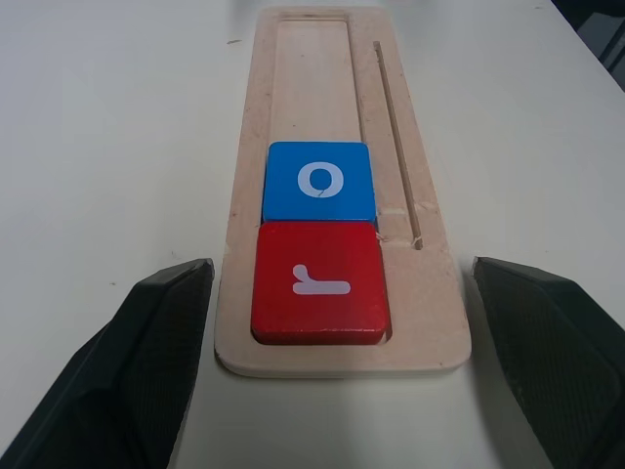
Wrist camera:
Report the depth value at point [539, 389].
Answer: Around 7.3 cm.
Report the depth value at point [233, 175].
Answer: Around 12.9 cm.
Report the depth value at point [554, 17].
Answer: Around 19.6 cm.
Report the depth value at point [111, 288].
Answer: Around 10.4 cm.
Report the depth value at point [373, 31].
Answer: Around 17.1 cm.
